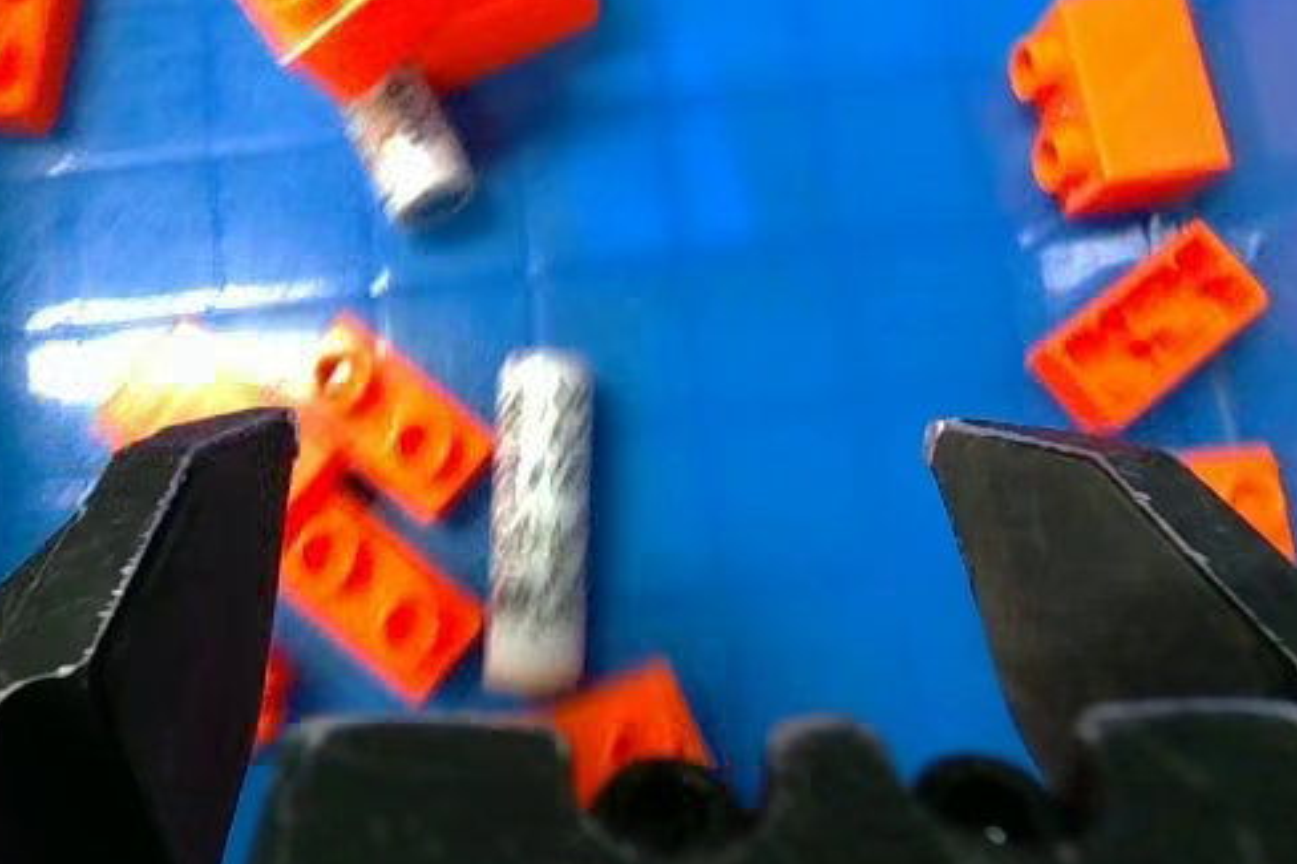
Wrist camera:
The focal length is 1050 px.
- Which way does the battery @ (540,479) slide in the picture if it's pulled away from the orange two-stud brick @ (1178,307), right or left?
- Left
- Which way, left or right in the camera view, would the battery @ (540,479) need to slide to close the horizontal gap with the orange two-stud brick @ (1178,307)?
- Right
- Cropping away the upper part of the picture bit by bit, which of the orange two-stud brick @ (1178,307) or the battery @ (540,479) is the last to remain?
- The battery
